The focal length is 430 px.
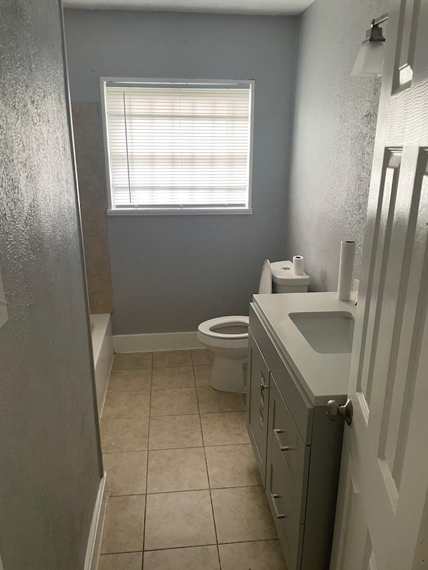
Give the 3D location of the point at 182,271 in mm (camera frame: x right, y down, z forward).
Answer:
(-248, -107, 3398)

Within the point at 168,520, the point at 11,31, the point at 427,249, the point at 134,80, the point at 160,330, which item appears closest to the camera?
the point at 427,249

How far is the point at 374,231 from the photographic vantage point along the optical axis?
0.93 metres

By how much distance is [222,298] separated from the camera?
3.50 meters

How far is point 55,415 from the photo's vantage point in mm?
1211

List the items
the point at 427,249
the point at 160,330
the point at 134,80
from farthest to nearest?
the point at 160,330
the point at 134,80
the point at 427,249

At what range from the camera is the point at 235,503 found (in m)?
2.02

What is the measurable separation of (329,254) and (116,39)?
6.65 feet

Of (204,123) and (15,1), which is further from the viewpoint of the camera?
(204,123)

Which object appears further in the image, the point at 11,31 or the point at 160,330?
the point at 160,330

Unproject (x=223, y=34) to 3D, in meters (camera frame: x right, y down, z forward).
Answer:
(0.06, -1.72, 2.92)

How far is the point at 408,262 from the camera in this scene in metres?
0.75

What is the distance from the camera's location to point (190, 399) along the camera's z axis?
2859 mm

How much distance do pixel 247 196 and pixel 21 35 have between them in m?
2.43

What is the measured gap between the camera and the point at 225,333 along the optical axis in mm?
3055

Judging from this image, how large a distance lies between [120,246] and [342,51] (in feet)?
6.52

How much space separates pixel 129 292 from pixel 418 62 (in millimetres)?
2914

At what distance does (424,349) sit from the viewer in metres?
0.67

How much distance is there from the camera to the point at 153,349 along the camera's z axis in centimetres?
355

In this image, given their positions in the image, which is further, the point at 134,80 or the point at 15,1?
the point at 134,80

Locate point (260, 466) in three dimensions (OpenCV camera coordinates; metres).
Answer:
(0.22, 0.85, 1.99)

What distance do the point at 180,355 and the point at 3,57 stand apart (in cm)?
281

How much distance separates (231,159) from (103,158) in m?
0.95
